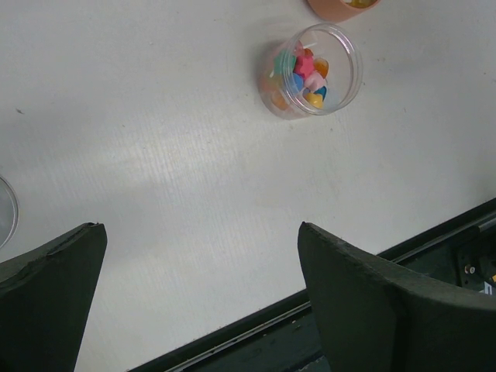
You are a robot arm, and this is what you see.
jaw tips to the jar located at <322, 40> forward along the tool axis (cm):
25.4
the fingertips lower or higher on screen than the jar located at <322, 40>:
lower
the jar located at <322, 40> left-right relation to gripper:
right
